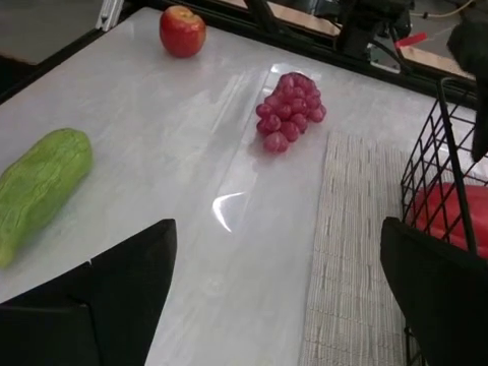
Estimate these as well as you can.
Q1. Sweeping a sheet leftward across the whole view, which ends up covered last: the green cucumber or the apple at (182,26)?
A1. The green cucumber

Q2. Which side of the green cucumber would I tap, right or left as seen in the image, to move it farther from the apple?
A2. Right

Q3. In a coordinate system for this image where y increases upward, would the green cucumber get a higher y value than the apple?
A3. No

